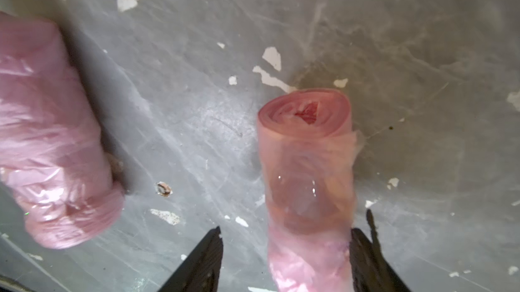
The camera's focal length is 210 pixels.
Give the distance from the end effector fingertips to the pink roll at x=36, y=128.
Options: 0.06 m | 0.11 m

0.11 m

